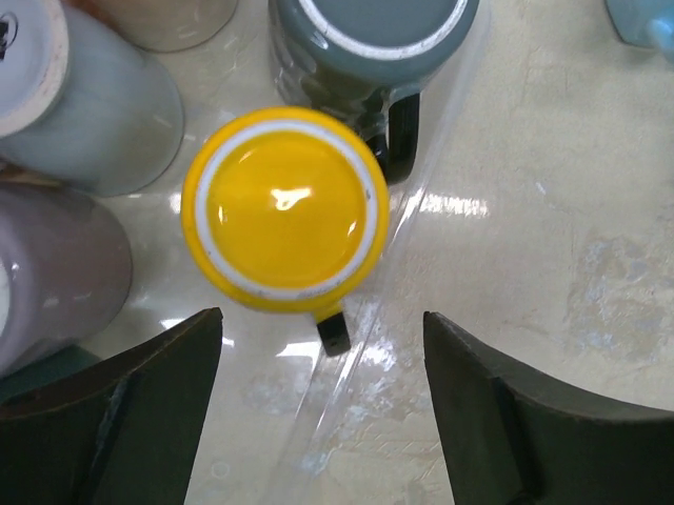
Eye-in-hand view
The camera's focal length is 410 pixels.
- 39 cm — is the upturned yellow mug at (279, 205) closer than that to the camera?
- Yes
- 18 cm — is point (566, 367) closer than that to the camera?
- No
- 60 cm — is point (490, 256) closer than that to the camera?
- Yes
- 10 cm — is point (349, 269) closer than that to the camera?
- No
